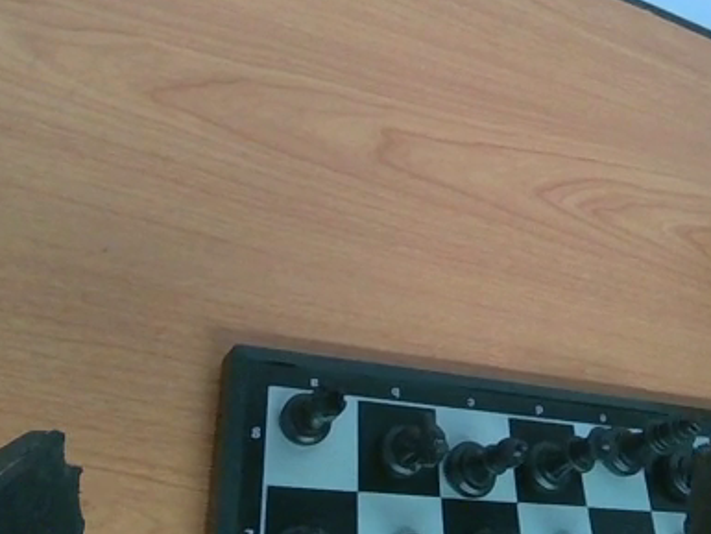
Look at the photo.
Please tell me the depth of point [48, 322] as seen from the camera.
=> Roughly 24.9 cm.
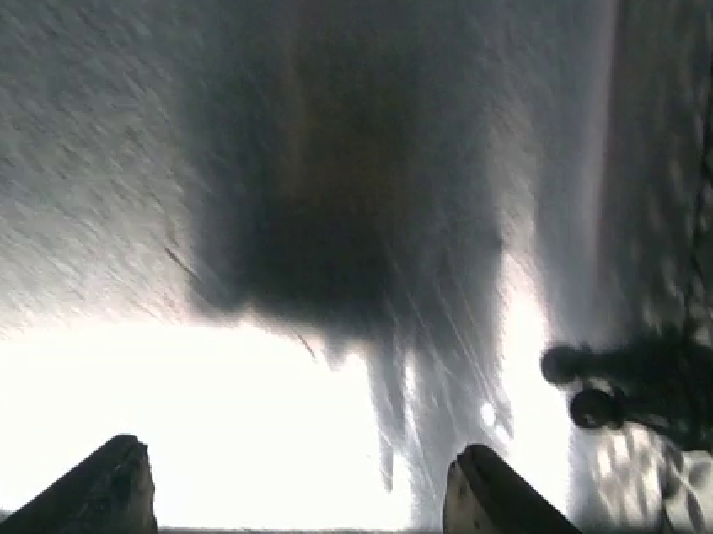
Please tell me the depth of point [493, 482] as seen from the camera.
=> Roughly 7.9 cm.
